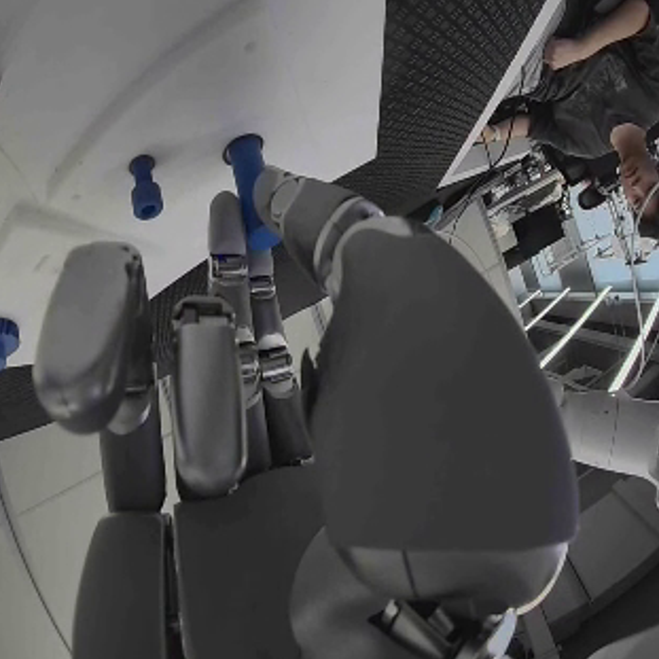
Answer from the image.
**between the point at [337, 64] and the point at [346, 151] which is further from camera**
The point at [346, 151]

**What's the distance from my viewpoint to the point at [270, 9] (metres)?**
0.072 m

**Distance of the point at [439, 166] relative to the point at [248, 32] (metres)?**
0.336 m

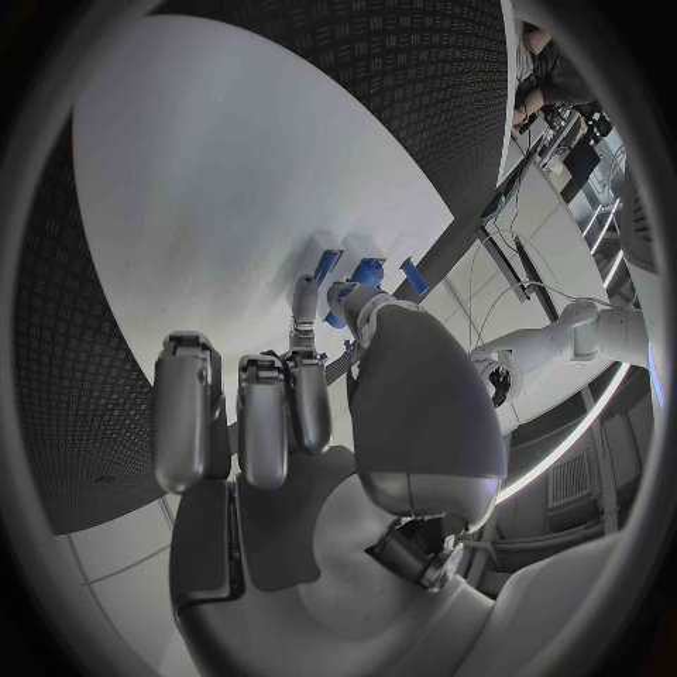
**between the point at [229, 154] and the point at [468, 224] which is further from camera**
The point at [468, 224]

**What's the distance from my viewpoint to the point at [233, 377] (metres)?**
0.174 m

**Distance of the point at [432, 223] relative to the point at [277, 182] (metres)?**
0.223 m

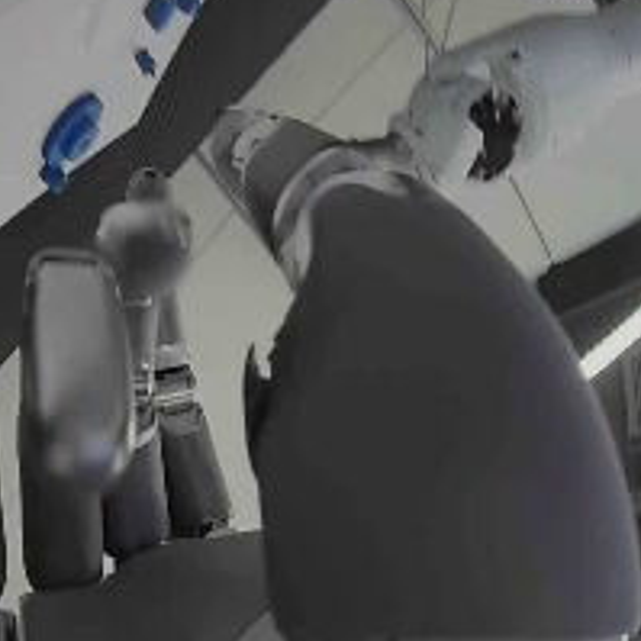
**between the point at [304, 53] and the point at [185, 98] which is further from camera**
The point at [304, 53]

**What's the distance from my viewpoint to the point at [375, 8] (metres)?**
1.510 m

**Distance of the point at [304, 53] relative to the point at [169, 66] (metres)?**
1.380 m

